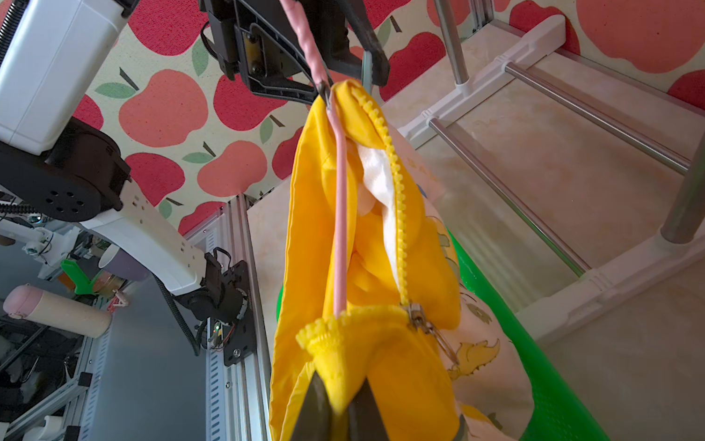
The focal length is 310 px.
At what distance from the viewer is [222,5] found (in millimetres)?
181

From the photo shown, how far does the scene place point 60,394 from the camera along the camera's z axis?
2.479 ft

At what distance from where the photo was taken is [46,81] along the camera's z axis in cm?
22.2

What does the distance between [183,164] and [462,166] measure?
2.062 ft

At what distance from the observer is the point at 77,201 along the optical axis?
29.7 cm

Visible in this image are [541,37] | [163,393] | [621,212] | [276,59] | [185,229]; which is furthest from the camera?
[185,229]

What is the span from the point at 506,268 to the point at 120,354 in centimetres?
87.8

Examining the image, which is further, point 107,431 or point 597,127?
point 107,431

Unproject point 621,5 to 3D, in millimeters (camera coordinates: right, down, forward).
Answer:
(392, -293, 470)

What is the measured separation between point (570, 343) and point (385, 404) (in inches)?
15.07

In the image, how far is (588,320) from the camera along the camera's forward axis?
37.3 centimetres

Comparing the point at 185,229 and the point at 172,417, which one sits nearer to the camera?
the point at 172,417

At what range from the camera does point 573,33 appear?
0.56 m

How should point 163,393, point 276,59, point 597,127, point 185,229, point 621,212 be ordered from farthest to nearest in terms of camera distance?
1. point 185,229
2. point 163,393
3. point 597,127
4. point 621,212
5. point 276,59

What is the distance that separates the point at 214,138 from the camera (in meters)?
0.72

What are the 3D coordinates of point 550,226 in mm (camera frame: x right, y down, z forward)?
(269, 6, 448)

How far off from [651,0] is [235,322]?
2.625ft

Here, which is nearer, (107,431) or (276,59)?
(276,59)

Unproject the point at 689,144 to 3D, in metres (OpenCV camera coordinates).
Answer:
(0.425, -0.090, 0.420)

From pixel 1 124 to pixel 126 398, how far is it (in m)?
0.65

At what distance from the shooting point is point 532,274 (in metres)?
0.43

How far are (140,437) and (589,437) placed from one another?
72.6 cm

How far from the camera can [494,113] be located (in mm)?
582
